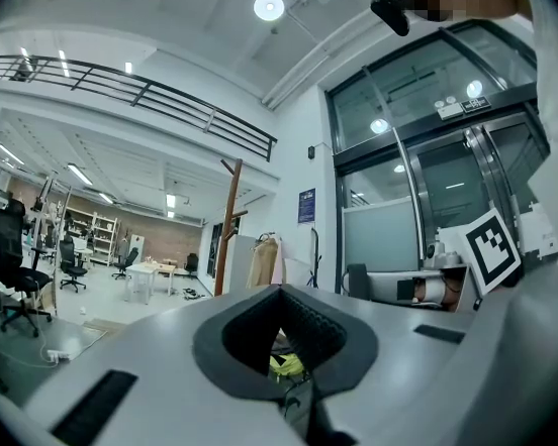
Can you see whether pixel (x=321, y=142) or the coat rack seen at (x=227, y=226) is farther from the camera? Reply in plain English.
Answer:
I think pixel (x=321, y=142).
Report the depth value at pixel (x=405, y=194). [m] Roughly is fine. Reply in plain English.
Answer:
Estimated at 1.4 meters.
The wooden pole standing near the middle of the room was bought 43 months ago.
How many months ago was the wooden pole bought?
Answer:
The wooden pole was bought 43 months ago.
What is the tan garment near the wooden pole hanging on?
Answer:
A clothes rack.
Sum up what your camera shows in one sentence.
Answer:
A wide-angle view over a dark gripper shows an open office or lab with desks, chairs, an upper railing and large glass doors.
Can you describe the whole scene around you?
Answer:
You are in a bright, high-ceilinged workspace with white walls, an upper level with a black railing, and tall dark-framed glass doors on the right. Office chairs, a table and shelves stand in the area on the left, while a wooden pole and a tan garment are near the middle. A grey surface and a dark gripper fill the foreground, and a board with a black and white square marker is at the right.
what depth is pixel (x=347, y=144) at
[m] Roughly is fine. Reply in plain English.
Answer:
Depth: 2.2 meters.
